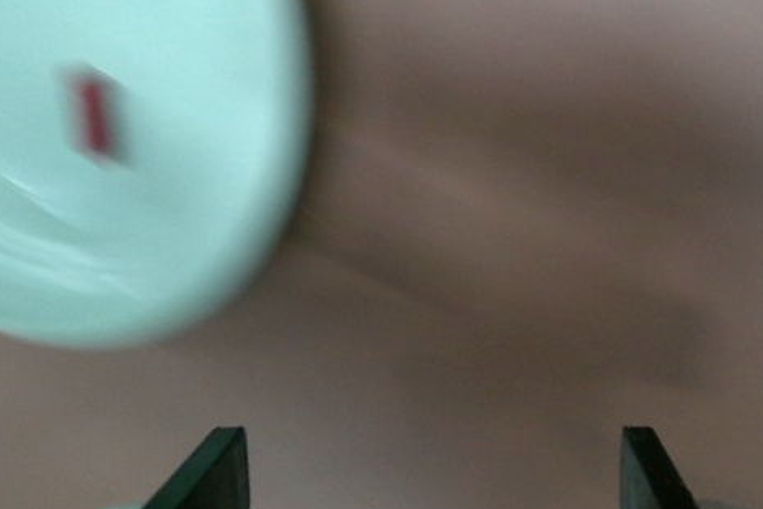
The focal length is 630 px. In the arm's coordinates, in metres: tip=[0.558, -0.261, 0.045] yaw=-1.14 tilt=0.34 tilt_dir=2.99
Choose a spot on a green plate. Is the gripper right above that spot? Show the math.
Green plate: at (132, 70)
Where the gripper would land: (474, 331)
Offset right in the picture ≈ -0.105 m
Offset up in the picture ≈ 0.087 m
Picture right, in the arm's axes = (cos(yaw), sin(yaw)) = (cos(-1.14), sin(-1.14)) = (0.418, -0.909)
Picture up, in the arm's axes = (-sin(yaw), cos(yaw)) = (0.909, 0.418)
Move = offset right * picture right + offset up * picture up = -0.105 * (0.418, -0.909) + 0.087 * (0.909, 0.418) = (0.035, 0.132) m
New position = tip + move = (0.558, -0.261) + (0.035, 0.132) = (0.593, -0.129) m
Length of the move = sqrt(0.035^2 + 0.132^2) = 0.137 m
Lined up (within 0.02 m)? 0.137 >= 0.02, so no
